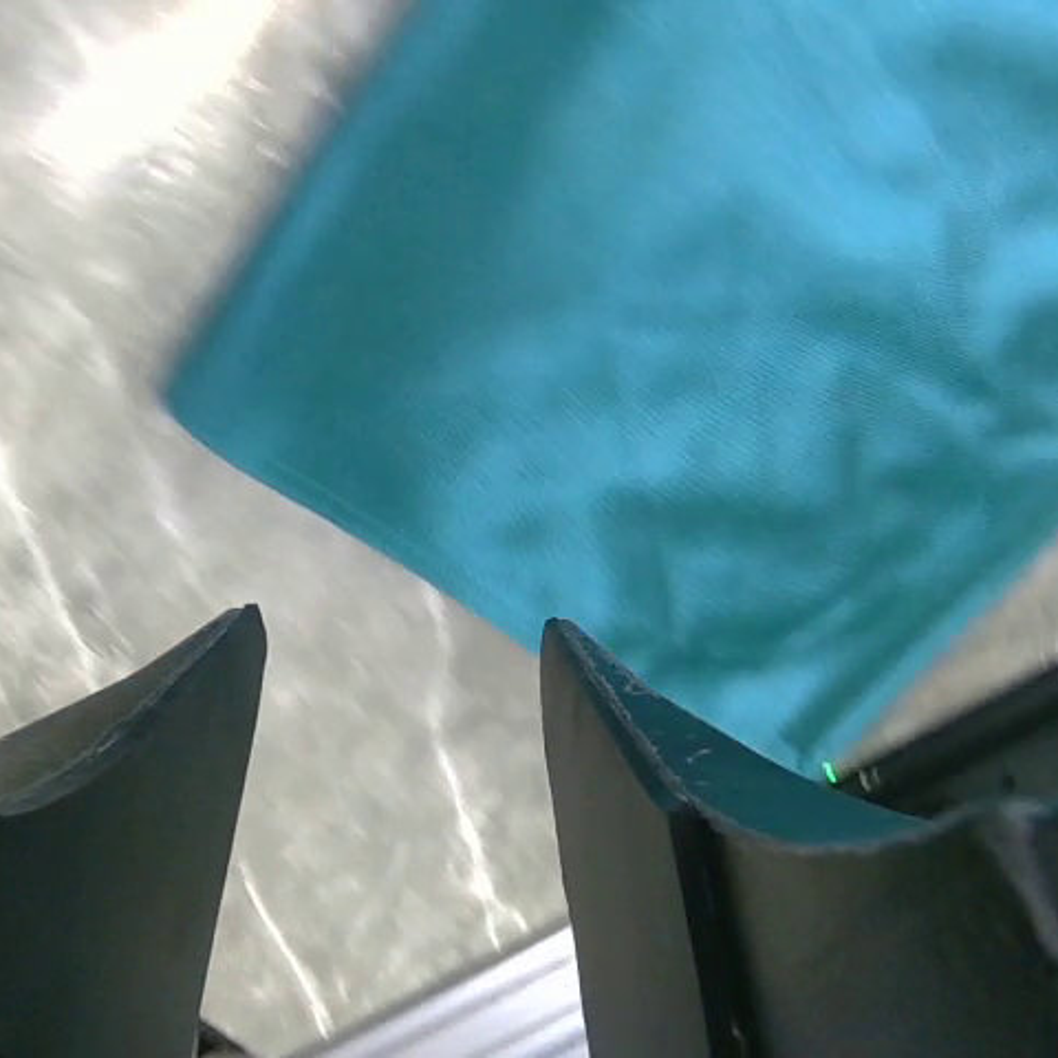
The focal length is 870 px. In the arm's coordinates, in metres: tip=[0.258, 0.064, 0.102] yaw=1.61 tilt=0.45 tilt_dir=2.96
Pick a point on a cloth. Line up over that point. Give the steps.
Cloth: at (706, 331)
Going straight down, the gripper lands at: (381, 452)
Gap right in the picture ≈ 0.087 m
Gap up in the picture ≈ 0.031 m
Picture right, in the arm's axes = (cos(yaw), sin(yaw)) = (cos(1.61), sin(1.61)) = (-0.039, 0.999)
Picture up, in the arm's axes = (-sin(yaw), cos(yaw)) = (-0.999, -0.039)
Move = gap right × picture right + gap up × picture up = 0.087 × (-0.039, 0.999) + 0.031 × (-0.999, -0.039) = (-0.034, 0.086) m
Target = tip + move = (0.258, 0.064) + (-0.034, 0.086) = (0.224, 0.150) m
Length of the move = √((-0.034)² + 0.086²) = 0.092 m
Already lined up (within 0.02 m)? 0.092 ≥ 0.02, so no
